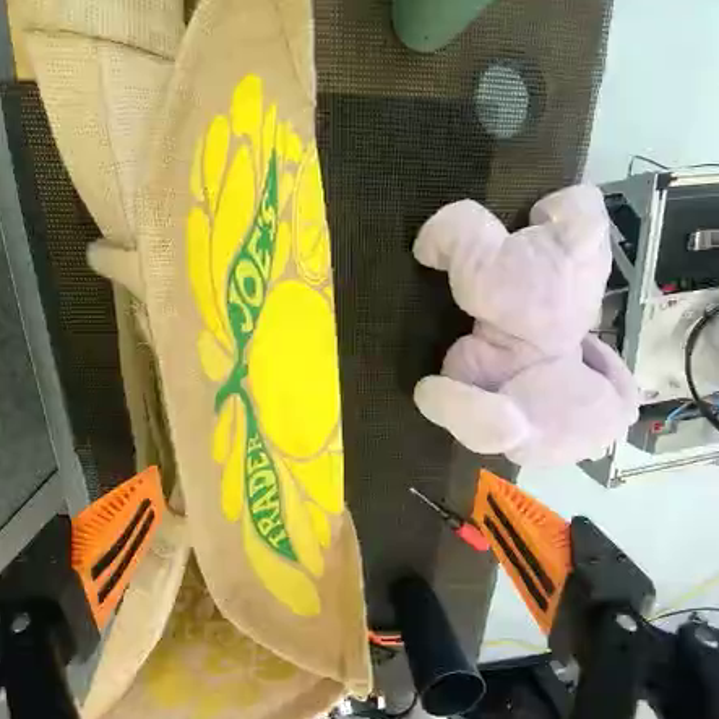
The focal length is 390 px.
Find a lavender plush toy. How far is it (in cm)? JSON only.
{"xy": [529, 388], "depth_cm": 37.0}
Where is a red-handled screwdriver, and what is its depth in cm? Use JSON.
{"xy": [461, 526], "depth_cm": 59.6}
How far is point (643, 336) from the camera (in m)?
0.619
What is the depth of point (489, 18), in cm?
38.0
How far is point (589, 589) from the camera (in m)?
0.110
